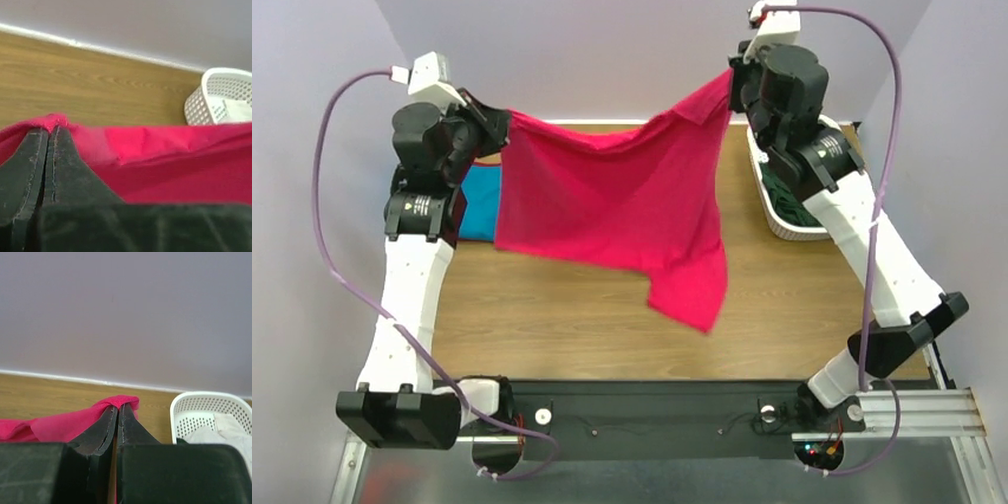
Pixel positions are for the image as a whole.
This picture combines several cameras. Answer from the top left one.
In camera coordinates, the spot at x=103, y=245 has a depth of 1.3 in.
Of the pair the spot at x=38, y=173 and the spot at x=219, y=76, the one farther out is the spot at x=219, y=76.
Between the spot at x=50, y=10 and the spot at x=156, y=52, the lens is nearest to the spot at x=50, y=10.
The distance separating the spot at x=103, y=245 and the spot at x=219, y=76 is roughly 32.0 in.
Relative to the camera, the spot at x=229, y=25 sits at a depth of 31.4 in.
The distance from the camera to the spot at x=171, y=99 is 32.5 in.
